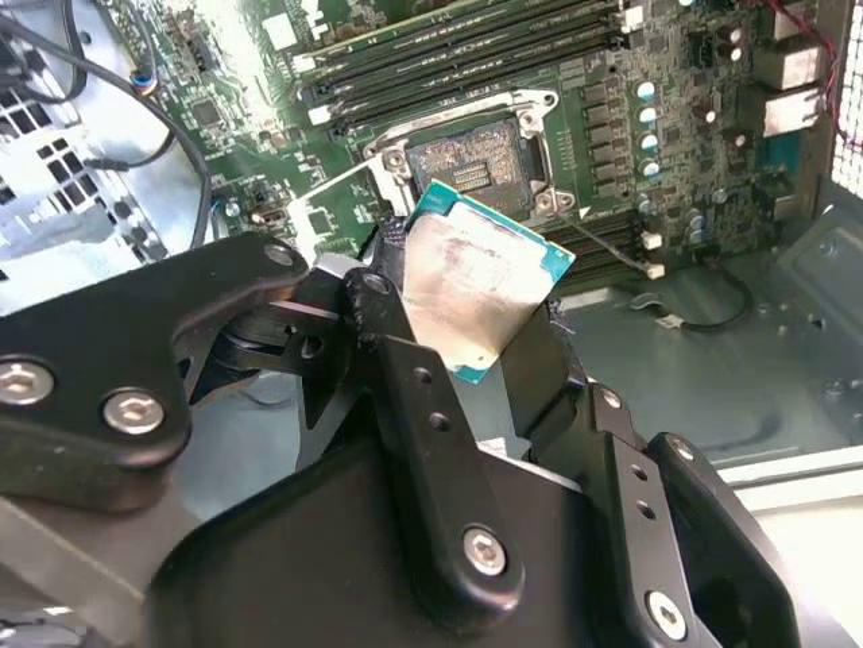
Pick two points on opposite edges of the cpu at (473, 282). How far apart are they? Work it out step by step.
Actual size ~ 4.2 cm
Edge pixels: (406, 232), (525, 321)
Apparent size = sqrt((525 - 406)**2 + (321 - 232)**2) = 149 px
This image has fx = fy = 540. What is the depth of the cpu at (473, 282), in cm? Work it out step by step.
Distance from the camera = focal length * actual size / apparent size = 540 * 4.2 / 149 = 15.2 cm
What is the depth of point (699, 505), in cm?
9.9
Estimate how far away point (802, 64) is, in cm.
22.8
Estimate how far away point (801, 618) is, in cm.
7.9
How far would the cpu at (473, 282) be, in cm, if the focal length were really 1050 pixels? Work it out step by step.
Distance from the camera = focal length * actual size / apparent size = 1050 * 4.2 / 149 = 29.6 cm
